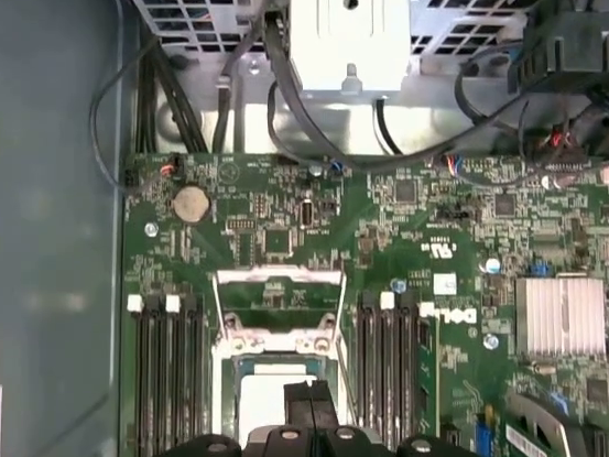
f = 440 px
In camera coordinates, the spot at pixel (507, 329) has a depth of 255 mm.
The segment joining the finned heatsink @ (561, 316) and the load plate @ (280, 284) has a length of 157 mm.
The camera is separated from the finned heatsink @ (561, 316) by 248 mm.
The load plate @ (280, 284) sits 247 mm from the camera.
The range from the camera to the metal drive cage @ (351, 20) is 173 mm.
